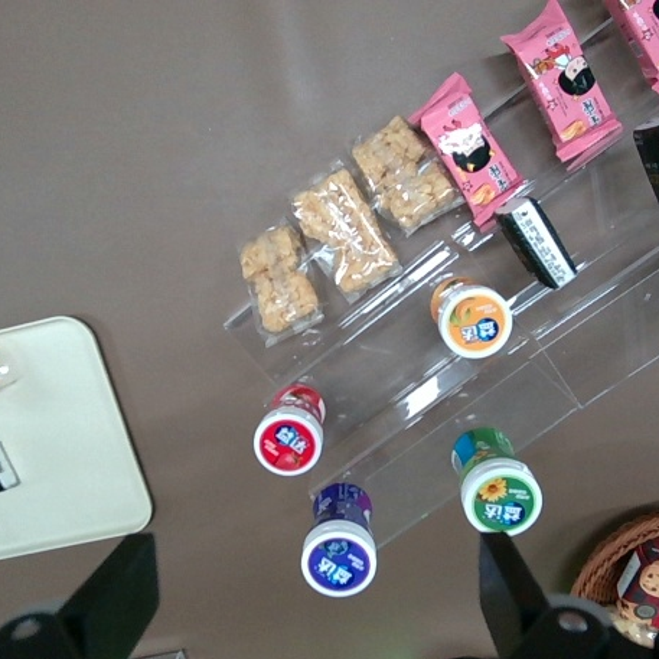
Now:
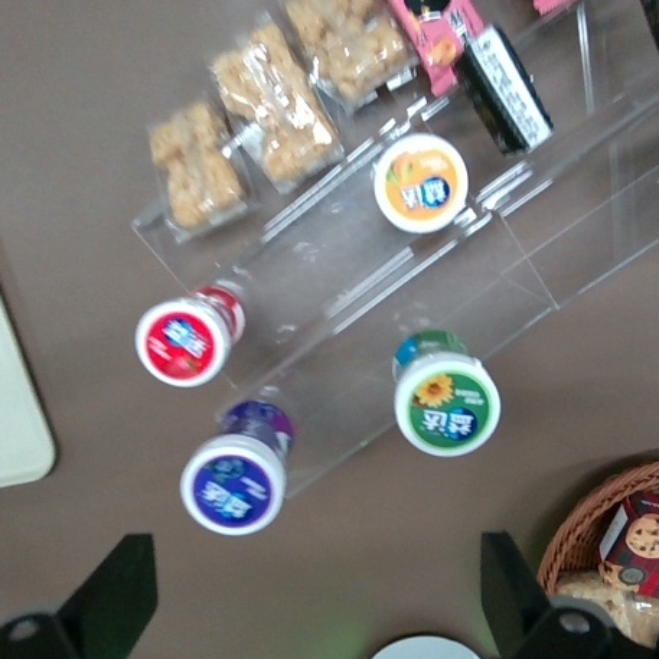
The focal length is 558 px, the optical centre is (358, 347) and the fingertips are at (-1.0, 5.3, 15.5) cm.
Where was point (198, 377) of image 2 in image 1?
[300, 468]
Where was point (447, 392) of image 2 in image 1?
[502, 490]
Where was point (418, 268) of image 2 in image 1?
[471, 378]
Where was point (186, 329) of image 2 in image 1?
[293, 433]
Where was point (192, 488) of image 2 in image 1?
[309, 562]
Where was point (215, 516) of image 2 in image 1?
[326, 583]
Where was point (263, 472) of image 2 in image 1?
[362, 549]
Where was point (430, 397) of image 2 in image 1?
[489, 494]
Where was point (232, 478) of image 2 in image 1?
[340, 554]
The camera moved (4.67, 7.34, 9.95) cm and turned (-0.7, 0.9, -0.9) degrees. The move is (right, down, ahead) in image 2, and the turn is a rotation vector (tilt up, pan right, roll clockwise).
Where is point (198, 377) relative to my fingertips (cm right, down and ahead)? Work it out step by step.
In image 1: (300, 468)
Lens distortion: small
With the camera's turn undone = (300, 468) rotated by (0.7, -0.9, 0.9) degrees = (289, 460)
Shift in x = 289 - 198 = 91 px
Pixels from centre = 289 - 358 = -69 px
Depth = (focal length * move right - pixels from centre * move ahead) / shift = (558 * 4.67 - (-69) * 9.95) / 91 = (2605.86 - (-686.55)) / 91 = 3292.41 / 91 = 36.2 cm
Right of the camera = (x - centre x) * depth / focal length = (198 - 358) * 36.2 / 558 = -10.4 cm
Down from the camera = (y - centre y) * depth / focal length = (377 - 347) * 36.2 / 558 = 1.9 cm
From the fingertips = (right, down, depth) - fingertips = (-10.4, 1.9, 36.2) - (-1.0, 5.3, 15.5) = (-9.4, -3.4, 20.7) cm
Between the fingers? no
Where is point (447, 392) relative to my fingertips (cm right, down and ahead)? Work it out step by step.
In image 1: (502, 490)
Lens distortion: small
With the camera's turn undone = (502, 490) rotated by (0.7, -0.9, 0.9) degrees = (490, 484)
Shift in y = 484 - 392 = 92 px
Pixels from centre = 484 - 347 = 137 px
Depth = (focal length * move down - pixels from centre * move ahead) / shift = (558 * 7.34 - 137 * 9.95) / 92 = (4095.72 - 1363.15) / 92 = 2732.57 / 92 = 29.7 cm
Right of the camera = (x - centre x) * depth / focal length = (447 - 358) * 29.7 / 558 = 4.7 cm
Down from the camera = (y - centre y) * depth / focal length = (392 - 347) * 29.7 / 558 = 2.4 cm
From the fingertips = (right, down, depth) - fingertips = (4.7, 2.4, 29.7) - (-1.0, 5.3, 15.5) = (5.7, -2.9, 14.2) cm
Between the fingers? no
